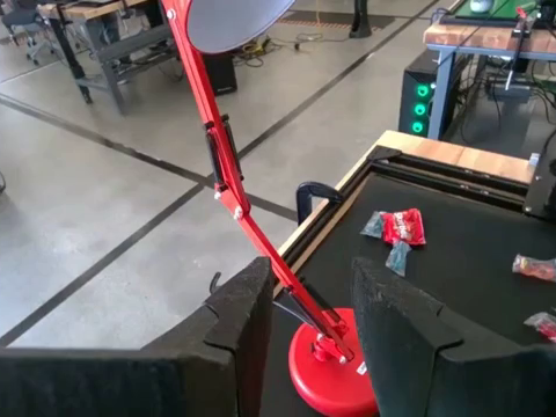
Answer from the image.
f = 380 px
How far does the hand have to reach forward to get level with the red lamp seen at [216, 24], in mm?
216

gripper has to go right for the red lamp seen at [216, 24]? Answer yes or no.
No

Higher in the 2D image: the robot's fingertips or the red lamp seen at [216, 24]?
The red lamp seen at [216, 24]

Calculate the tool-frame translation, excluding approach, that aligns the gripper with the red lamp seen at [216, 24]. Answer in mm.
left by 60; up by 92

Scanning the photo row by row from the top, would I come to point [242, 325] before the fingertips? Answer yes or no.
No

